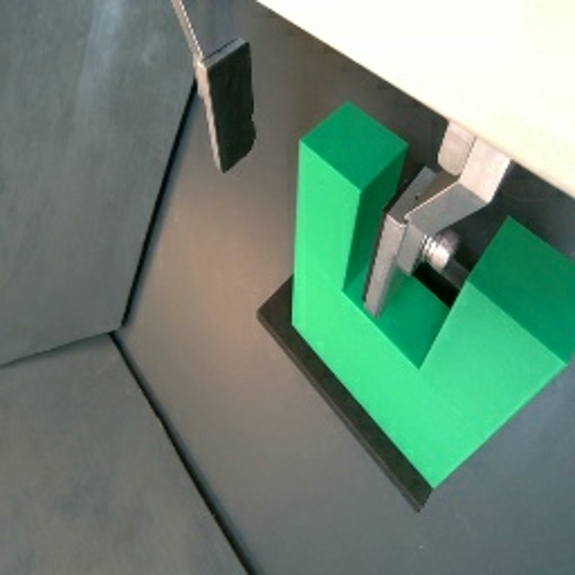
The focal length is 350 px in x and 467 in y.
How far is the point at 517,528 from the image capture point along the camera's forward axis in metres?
0.179

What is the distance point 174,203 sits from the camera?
31.1 cm

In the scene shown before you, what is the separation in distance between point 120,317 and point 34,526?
14.7cm

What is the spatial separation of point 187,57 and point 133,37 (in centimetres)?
4.1

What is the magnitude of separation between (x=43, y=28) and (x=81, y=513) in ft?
0.961

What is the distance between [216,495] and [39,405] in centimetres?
18.9

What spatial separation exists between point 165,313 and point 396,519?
8.98 inches

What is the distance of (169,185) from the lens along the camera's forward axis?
313 mm

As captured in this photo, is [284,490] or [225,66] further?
[284,490]

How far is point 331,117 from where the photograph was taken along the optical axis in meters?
0.141

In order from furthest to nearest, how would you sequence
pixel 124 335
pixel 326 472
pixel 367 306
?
1. pixel 124 335
2. pixel 326 472
3. pixel 367 306

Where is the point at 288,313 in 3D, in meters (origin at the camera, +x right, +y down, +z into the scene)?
(0.005, 0.012, 0.219)

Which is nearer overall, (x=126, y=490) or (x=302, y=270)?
(x=302, y=270)

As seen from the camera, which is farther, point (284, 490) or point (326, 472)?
point (284, 490)

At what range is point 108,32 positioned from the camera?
10.49 inches

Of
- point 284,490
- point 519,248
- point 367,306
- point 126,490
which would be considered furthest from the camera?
point 126,490

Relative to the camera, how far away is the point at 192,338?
30.6 centimetres

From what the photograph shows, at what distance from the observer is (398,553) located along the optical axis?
0.700ft

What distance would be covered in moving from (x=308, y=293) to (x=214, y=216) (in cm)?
13.4

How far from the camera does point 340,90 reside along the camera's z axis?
0.730 ft

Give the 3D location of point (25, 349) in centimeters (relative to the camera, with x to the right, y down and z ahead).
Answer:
(-25.9, 4.7, 35.2)

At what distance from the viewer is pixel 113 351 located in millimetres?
358

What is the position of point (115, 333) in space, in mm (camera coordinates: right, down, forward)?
(-176, 37, 370)
